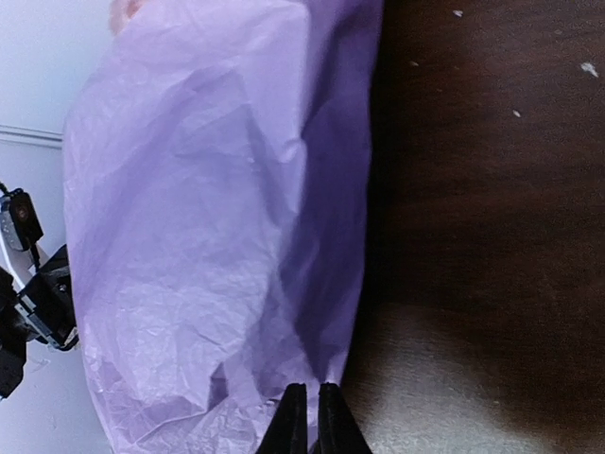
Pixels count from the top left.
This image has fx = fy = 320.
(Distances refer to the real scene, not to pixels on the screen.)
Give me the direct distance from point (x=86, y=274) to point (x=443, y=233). roughly 15.9 cm
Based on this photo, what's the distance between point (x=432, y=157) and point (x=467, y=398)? approx 8.8 cm
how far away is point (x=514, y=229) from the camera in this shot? Approximately 8.8 cm.
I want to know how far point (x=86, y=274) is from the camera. I'd say 13.0 cm.
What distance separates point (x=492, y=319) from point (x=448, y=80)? 8.7 cm
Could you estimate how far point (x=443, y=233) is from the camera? Estimated at 10.5 cm.
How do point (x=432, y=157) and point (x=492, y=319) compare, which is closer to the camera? Closer: point (x=492, y=319)
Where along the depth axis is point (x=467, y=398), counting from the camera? The depth is 9.1 cm.
